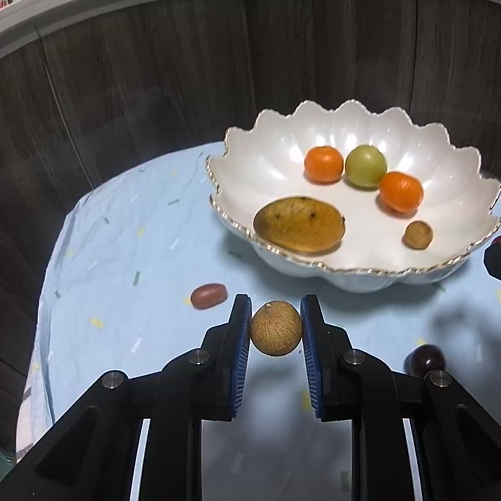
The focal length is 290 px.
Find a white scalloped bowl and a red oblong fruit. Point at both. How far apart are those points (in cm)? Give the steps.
White scalloped bowl: at (260, 147), depth ≈ 32.6 cm
Red oblong fruit: at (209, 296), depth ≈ 22.1 cm
Offset in the image plane ≈ 15.4 cm
Depth offset = 32.6 - 22.1 = 10.5 cm
Total distance = √(offset in the image plane² + depth offset²) = √(15.4² + 10.5²) = 18.6 cm
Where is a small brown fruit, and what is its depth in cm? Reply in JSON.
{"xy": [417, 235], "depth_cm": 22.9}
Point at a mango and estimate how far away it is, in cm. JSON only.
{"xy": [300, 225], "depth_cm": 21.7}
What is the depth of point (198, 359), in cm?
7.5
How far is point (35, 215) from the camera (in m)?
0.355
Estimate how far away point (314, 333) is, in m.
0.090
